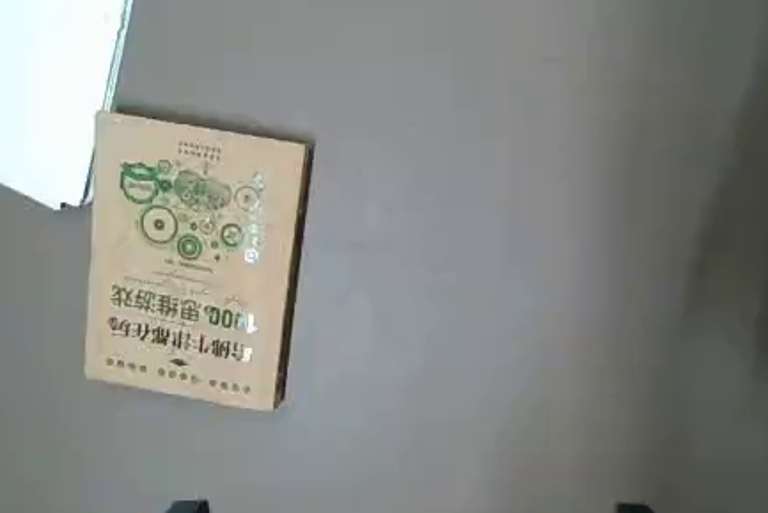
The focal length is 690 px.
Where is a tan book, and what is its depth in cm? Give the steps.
Location: (199, 260)
Edge pixels: (174, 395), (205, 126)
Span in the image = √((205 − 174)² + (395 − 126)²) = 271 px
Actual span ≈ 23.3 cm
Depth = focal length × actual span / span in the image = 690 × 23.3 / 271 = 59.3 cm
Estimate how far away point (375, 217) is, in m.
0.57
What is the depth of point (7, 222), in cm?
58.9
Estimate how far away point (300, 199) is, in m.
0.56
